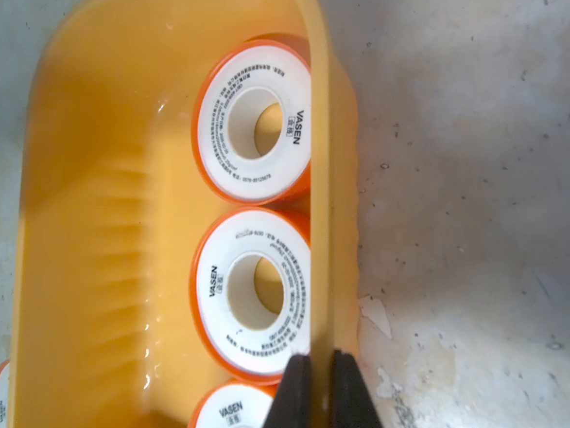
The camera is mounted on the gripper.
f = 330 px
Sideways adjustment for the orange-rimmed sealing tape spool located at <254, 332>, in centimeters? Use signs: + is right. Answer: -2.3
Forward distance along the gripper's pointing direction, fingertips to the yellow tub located at <114, 368>, in centimeters? Answer: 5.3
What is the forward (approach-axis) distance from the jaw tips to the orange-rimmed sealing tape spool located at <254, 332>, in centimeters? Answer: 2.8
need to line the fingers up with the yellow tub located at <114, 368>, which way, left or right? Answer: left
